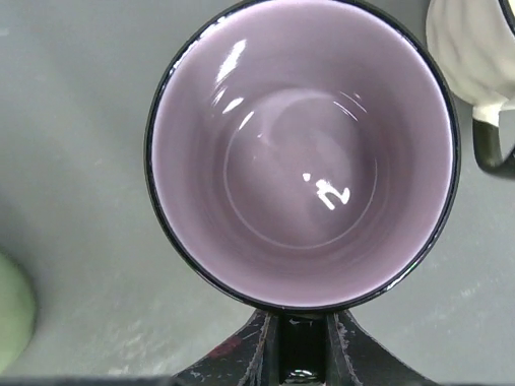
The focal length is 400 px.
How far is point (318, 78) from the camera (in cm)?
12.2
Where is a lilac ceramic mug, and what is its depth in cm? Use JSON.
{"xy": [303, 159], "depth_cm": 13.5}
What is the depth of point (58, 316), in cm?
23.2
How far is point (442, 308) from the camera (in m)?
0.24
